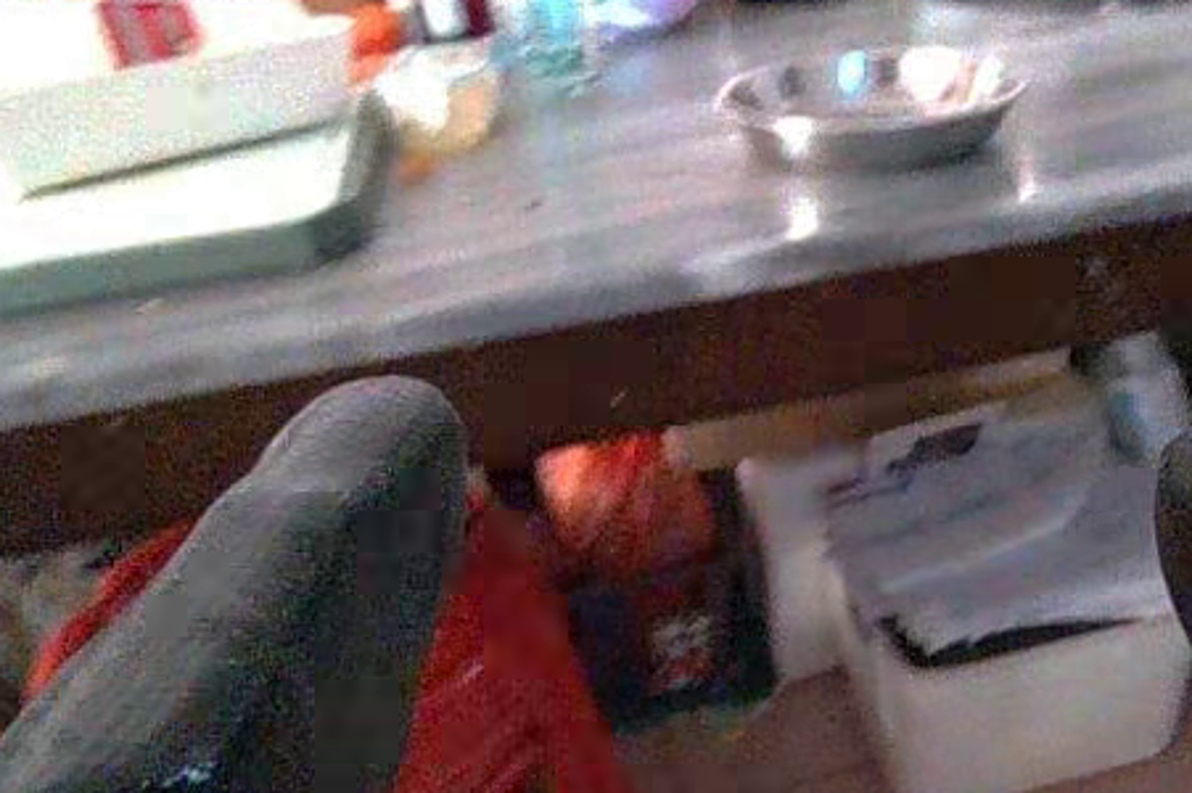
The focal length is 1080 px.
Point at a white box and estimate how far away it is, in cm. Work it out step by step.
Location: (1074, 707)
Edges: (854, 687), (1174, 732)
Size in pixels = sqrt((1174 - 854)**2 + (732 - 687)**2) = 323 px
True size ~ 32.8 cm
Depth = focal length * true size / size in pixels = 1080 * 32.8 / 323 = 109.7 cm
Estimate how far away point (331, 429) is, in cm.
8.8
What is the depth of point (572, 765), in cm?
71.0
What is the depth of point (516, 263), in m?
0.458
